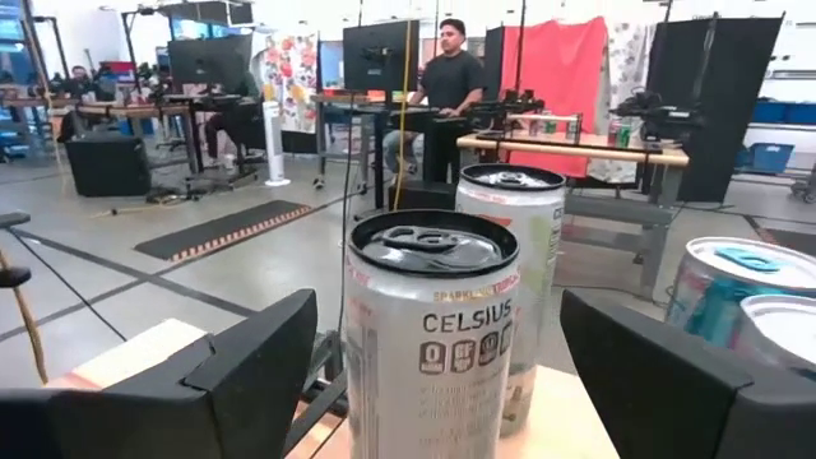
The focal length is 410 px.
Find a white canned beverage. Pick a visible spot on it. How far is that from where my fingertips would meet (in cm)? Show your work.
Where the fingertips would meet: pixel (444, 302), depth ≈ 10.9 cm
White canned beverage: pixel (431, 279), depth ≈ 11.8 cm
Ahead = object depth - fingertip depth = 11.8 - 10.9 = 0.9 cm
Right of the fingertips ≈ -0.3 cm
Down from the fingertips ≈ -0.5 cm
Distance = sqrt(ahead^2 + right^2 + down^2) = sqrt(0.9^2 + (-0.3)^2 + (-0.5)^2) = 1.1 cm
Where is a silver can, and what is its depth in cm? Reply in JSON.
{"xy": [774, 339], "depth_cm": 11.8}
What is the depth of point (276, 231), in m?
3.235
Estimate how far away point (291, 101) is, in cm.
544.0
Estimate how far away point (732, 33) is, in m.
3.465
